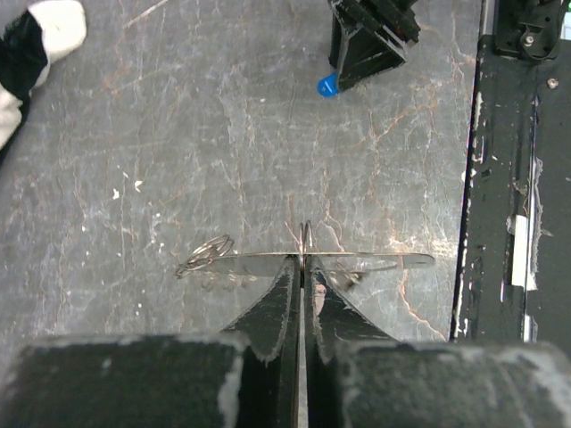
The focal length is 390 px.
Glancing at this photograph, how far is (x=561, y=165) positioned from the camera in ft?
1.225

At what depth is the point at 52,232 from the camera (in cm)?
40.1

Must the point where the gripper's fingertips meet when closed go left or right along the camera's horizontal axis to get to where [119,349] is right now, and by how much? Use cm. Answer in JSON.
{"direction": "left", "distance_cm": 2.1}

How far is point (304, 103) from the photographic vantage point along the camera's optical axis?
1.372ft

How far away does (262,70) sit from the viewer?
433 mm

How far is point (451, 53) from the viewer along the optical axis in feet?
1.385

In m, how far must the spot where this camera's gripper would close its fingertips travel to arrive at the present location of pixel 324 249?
0.228

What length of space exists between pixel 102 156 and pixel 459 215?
0.375m

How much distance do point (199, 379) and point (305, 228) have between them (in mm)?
349

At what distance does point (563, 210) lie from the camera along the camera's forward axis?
1.185 ft

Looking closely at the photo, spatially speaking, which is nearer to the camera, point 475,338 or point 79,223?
point 475,338

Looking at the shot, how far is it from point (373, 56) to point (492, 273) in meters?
0.234

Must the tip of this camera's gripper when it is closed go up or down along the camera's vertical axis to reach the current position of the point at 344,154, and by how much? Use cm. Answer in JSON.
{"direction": "up", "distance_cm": 8.1}

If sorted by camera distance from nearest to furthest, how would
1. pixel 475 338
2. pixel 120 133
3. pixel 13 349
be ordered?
pixel 475 338, pixel 13 349, pixel 120 133

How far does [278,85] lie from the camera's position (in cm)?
42.7

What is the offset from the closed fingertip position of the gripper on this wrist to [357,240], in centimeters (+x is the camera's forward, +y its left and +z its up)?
(22.5, -6.4, -0.7)

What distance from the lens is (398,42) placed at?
34.3cm

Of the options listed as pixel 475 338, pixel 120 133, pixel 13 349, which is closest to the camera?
pixel 475 338

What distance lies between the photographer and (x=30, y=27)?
17.13 inches

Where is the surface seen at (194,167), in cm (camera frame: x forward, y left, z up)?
(40.8, 9.4, 4.9)

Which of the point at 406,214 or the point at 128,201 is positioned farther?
the point at 128,201

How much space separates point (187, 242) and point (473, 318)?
11.06 inches

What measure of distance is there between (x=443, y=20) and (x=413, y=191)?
0.214 meters

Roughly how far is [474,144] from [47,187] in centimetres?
44.8

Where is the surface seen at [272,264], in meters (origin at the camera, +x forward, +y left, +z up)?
(0.368, 0.012, -0.048)

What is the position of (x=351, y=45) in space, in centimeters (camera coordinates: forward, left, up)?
(34.5, -6.0, 15.3)
